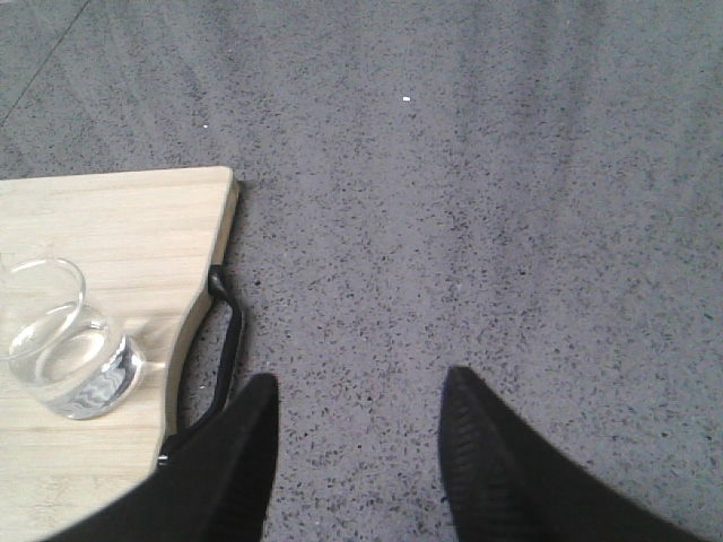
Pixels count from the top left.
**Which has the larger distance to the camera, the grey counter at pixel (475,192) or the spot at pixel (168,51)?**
spot at pixel (168,51)

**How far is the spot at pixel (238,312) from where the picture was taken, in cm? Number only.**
28.7

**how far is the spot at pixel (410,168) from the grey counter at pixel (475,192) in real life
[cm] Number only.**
4.7

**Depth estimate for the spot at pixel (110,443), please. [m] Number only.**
0.241

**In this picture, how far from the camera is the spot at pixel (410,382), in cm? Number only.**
26.4

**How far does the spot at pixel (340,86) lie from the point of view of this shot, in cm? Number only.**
43.9

